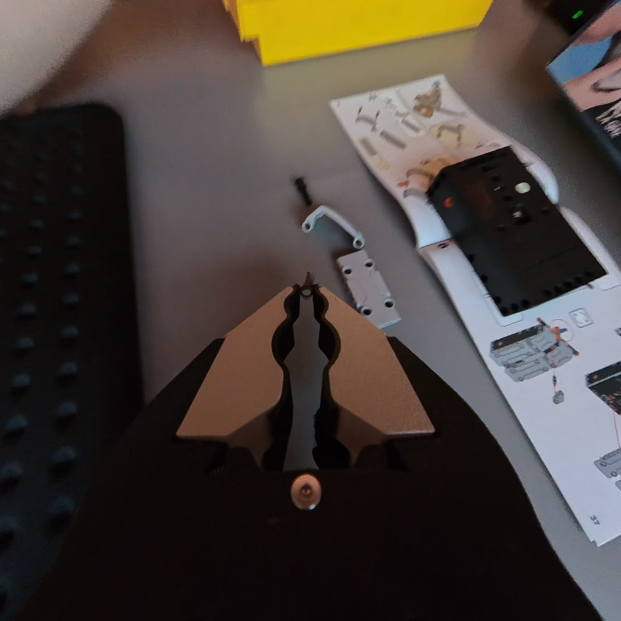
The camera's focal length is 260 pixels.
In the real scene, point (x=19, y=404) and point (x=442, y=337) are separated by 24 cm, point to point.
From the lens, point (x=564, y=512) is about 14 cm away.
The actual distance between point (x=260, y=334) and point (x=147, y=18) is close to 45 cm.
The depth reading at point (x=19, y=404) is 13 cm.
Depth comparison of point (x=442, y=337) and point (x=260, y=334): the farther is point (x=442, y=337).
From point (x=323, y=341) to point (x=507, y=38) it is 44 cm.
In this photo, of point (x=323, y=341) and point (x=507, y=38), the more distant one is point (x=507, y=38).
